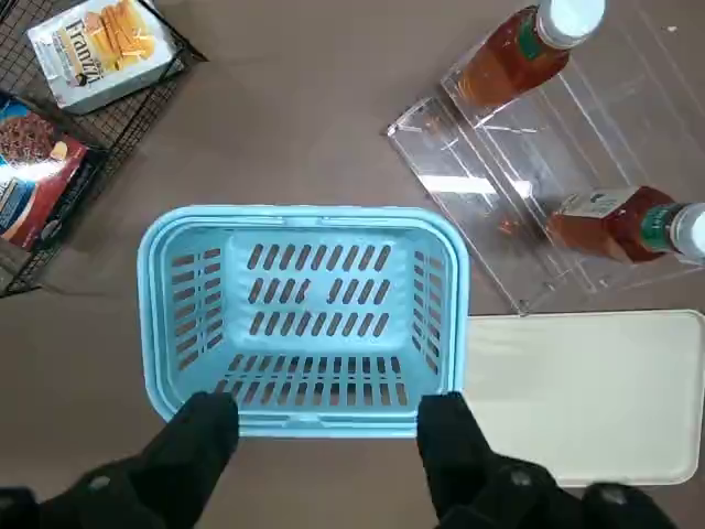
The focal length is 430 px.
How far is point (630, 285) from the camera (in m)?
0.59
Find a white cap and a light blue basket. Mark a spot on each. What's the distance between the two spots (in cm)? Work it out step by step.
White cap: at (566, 22), depth ≈ 28.8 cm
Light blue basket: at (324, 314), depth ≈ 59.9 cm
Gap across the image ≈ 29.9 cm
Depth gap = 59.9 - 28.8 = 31.1 cm
Straight-line distance = √(gap across the image² + depth gap²) = √(29.9² + 31.1²) = 43.1 cm
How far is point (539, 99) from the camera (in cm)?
56.0
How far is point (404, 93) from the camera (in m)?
0.56
